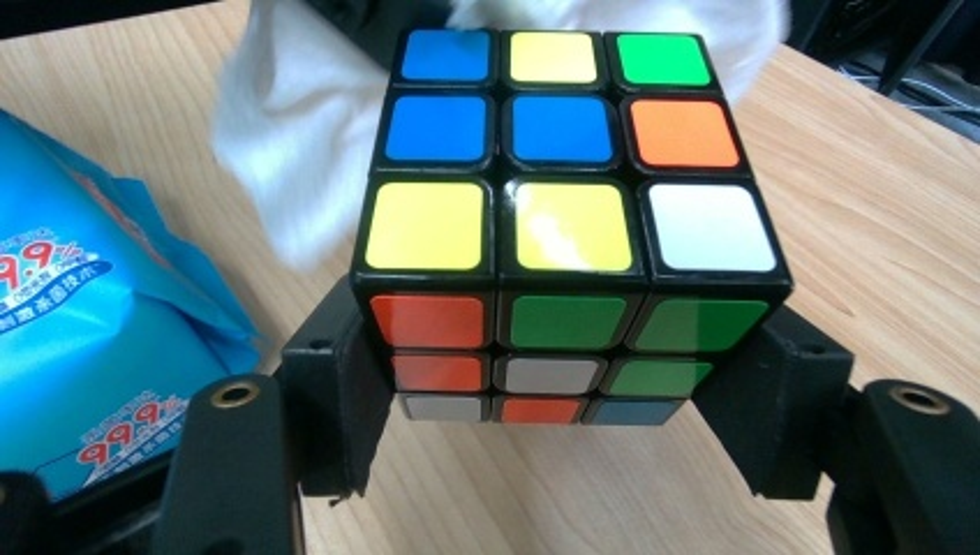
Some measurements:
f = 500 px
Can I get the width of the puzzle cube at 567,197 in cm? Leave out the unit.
4.9
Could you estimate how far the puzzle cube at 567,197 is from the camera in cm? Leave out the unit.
6.1
